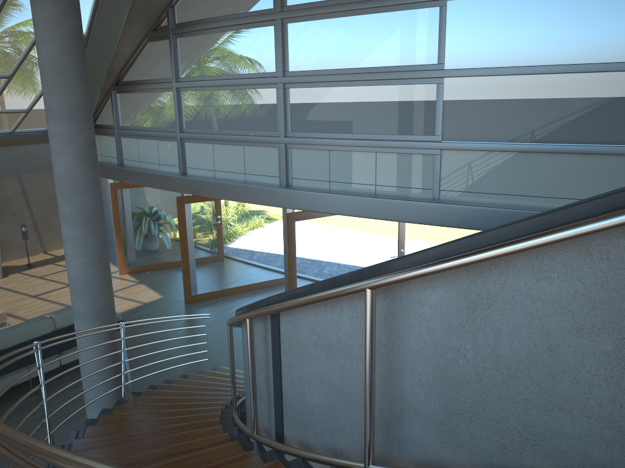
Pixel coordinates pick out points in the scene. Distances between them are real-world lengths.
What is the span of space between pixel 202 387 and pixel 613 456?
189 inches

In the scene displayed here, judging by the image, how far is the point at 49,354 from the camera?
22.7 ft

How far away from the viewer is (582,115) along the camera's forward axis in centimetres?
606

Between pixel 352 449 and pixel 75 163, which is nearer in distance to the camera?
pixel 352 449

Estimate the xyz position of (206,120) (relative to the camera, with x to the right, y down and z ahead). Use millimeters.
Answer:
(-1815, -1940, 9275)

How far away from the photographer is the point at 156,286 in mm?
10801

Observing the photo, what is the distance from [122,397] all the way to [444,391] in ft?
14.5

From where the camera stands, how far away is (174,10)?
924 centimetres

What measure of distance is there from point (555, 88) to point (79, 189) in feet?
16.9

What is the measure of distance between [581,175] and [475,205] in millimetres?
1203

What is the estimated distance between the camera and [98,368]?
5170 mm

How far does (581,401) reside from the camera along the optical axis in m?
1.50

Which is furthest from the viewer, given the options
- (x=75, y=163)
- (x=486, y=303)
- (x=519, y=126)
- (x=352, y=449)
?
(x=519, y=126)

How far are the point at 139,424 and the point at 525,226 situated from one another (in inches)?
136

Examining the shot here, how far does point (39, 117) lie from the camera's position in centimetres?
1108

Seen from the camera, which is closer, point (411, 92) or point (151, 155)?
point (411, 92)

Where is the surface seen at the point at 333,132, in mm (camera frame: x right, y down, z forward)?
(301, -1452, 7734)

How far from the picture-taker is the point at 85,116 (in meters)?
4.69

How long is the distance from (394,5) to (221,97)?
11.0ft

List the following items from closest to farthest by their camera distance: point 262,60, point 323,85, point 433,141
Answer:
point 433,141 < point 323,85 < point 262,60

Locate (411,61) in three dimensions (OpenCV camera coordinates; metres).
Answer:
(1.26, -2.19, 6.88)

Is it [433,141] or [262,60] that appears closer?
[433,141]

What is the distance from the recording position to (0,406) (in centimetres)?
663
